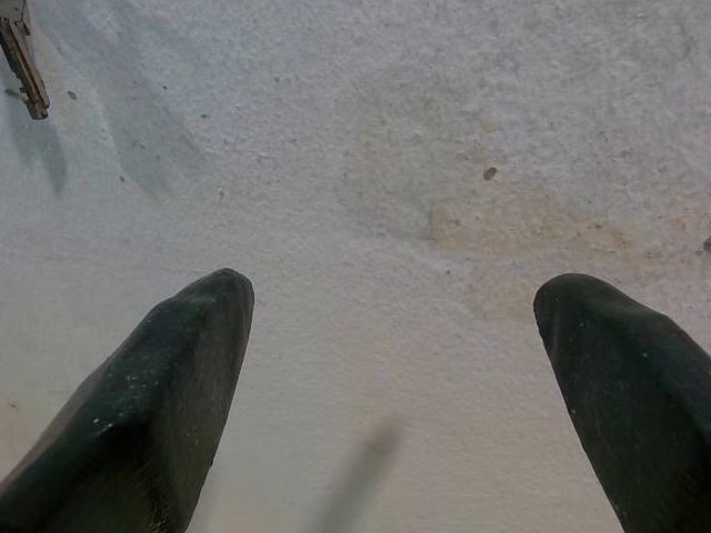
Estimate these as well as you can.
Tell me how far into the scene the key at (22, 67) sits, measured from the camera. [mm] -> 147
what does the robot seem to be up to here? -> possibly reaching for a small metal item
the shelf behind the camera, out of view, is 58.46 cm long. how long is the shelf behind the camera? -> the shelf is 58.46 cm long.
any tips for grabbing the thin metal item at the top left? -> pinch it gently by its sides
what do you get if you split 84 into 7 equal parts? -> each part is 12.
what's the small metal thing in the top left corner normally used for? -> it looks like a key, so it's normally used to open or close a lock.
Range to the point at (376, 63)? [mm] -> 123
How far is the point at (337, 173) from where the picture was taken? [mm] -> 144
